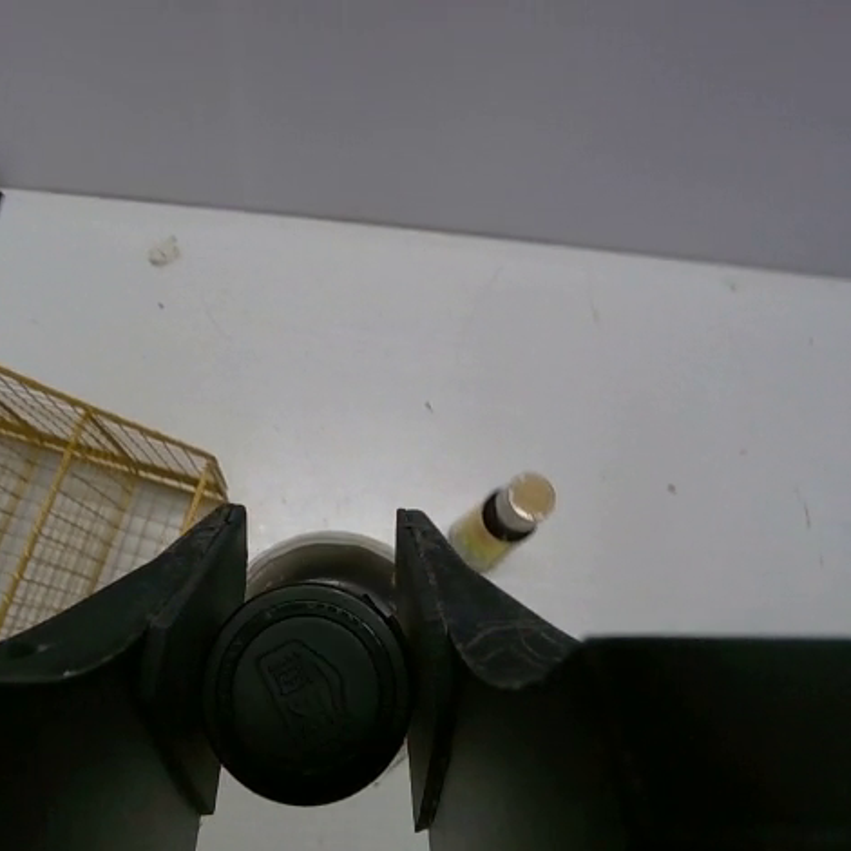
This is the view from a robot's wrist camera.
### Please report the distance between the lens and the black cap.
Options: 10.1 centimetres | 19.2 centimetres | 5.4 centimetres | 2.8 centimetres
10.1 centimetres

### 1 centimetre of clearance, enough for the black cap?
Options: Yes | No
No

